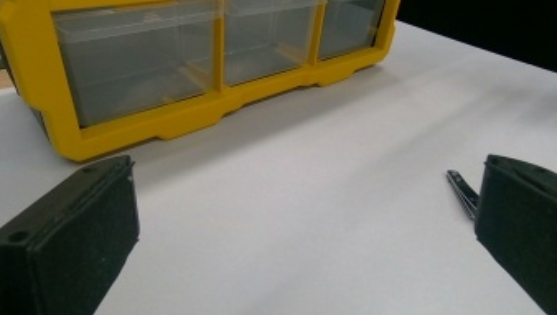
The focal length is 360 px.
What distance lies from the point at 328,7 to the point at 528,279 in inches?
13.09

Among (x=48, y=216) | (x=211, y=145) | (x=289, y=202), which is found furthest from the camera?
(x=211, y=145)

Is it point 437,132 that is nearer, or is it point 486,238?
point 486,238

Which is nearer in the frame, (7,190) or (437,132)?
(7,190)

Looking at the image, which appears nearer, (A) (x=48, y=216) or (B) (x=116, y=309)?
(A) (x=48, y=216)

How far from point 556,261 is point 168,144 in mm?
256

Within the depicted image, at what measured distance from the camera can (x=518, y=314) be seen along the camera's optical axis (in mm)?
199

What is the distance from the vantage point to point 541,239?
0.074 metres

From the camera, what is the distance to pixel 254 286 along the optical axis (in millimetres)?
191

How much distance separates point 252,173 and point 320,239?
0.239 ft

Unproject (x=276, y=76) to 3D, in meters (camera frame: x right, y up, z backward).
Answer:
(-0.003, 0.080, -0.353)

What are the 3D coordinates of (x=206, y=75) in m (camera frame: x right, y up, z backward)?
(-0.061, 0.070, -0.297)

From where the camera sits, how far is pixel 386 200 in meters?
0.261

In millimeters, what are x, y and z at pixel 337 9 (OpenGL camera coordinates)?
(61, 155, -370)

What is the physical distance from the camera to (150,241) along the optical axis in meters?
0.205

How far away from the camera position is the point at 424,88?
1.410ft

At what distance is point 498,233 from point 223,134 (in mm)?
242

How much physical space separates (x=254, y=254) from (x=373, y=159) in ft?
0.465

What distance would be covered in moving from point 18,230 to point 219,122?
0.855 ft

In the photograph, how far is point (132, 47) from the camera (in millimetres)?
242

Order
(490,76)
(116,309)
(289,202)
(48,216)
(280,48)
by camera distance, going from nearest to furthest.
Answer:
(48,216)
(116,309)
(289,202)
(280,48)
(490,76)

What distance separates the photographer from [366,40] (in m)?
0.437

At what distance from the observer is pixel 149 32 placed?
244 millimetres
